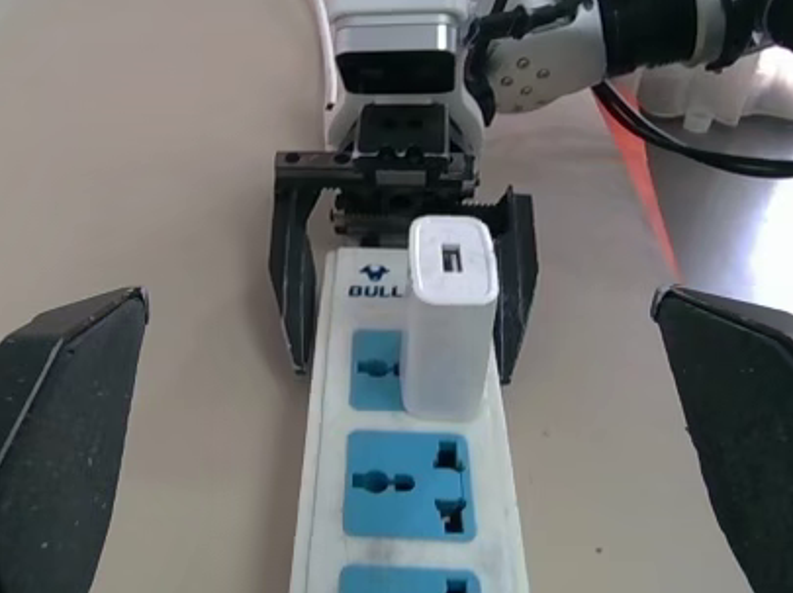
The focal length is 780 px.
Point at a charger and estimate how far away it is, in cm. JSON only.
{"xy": [455, 308], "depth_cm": 20.2}
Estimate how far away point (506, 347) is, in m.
0.268
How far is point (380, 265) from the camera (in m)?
0.284
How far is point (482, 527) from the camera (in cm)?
19.9
